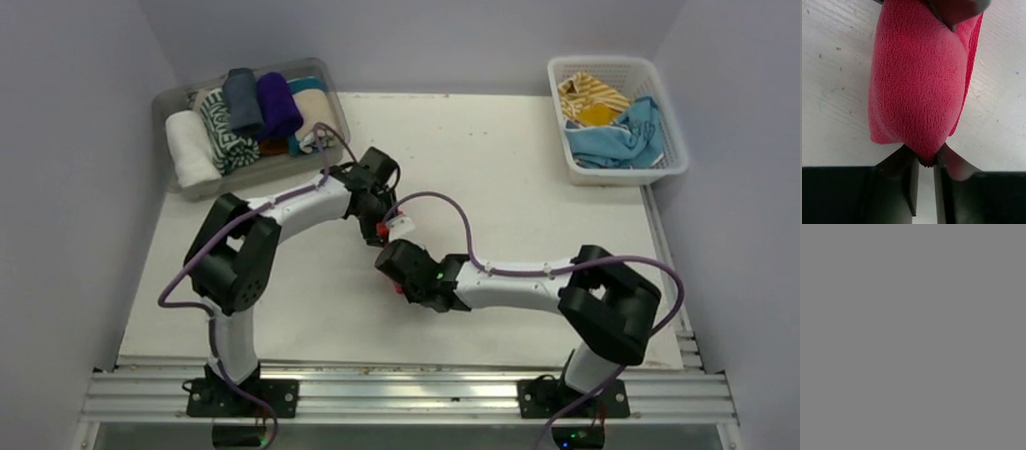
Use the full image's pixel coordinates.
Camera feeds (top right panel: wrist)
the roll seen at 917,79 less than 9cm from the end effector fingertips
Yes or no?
Yes.
